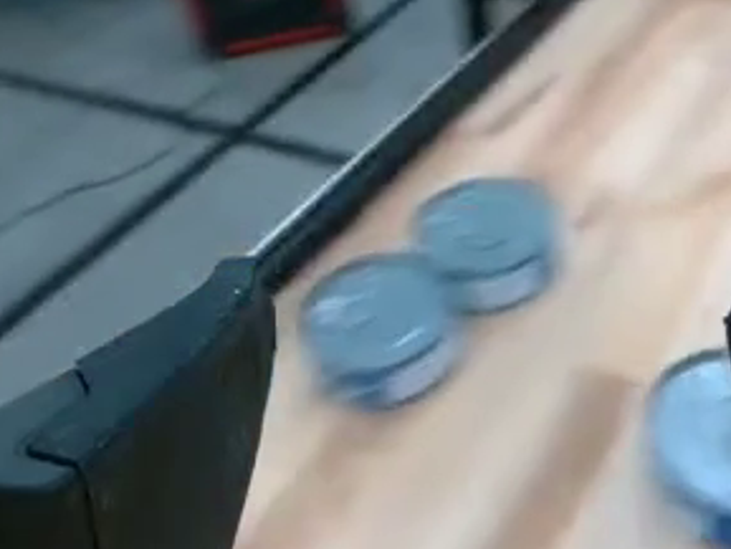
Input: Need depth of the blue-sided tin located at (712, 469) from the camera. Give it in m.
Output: 0.347 meters
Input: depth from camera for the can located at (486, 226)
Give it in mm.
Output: 501 millimeters
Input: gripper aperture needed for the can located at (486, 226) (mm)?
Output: 77 millimeters
